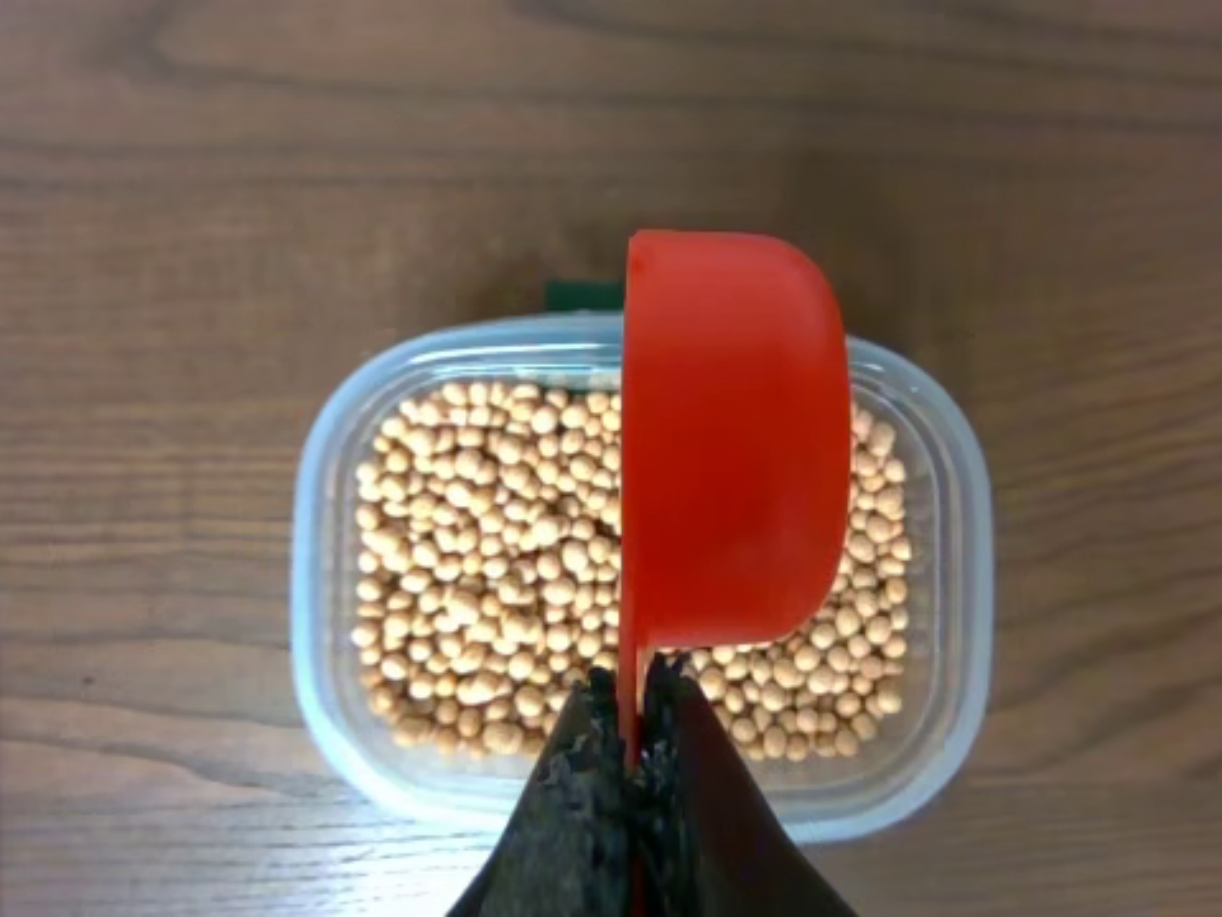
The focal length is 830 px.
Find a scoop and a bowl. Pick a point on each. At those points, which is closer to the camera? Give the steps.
Scoop: at (734, 497), depth ≈ 9.2 cm
Bowl: at (836, 798), depth ≈ 19.0 cm
Compare the depths: 9.2 < 19.0
Closer to the camera: scoop
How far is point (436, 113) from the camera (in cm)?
26.4
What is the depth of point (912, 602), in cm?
20.6
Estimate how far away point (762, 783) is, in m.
0.198
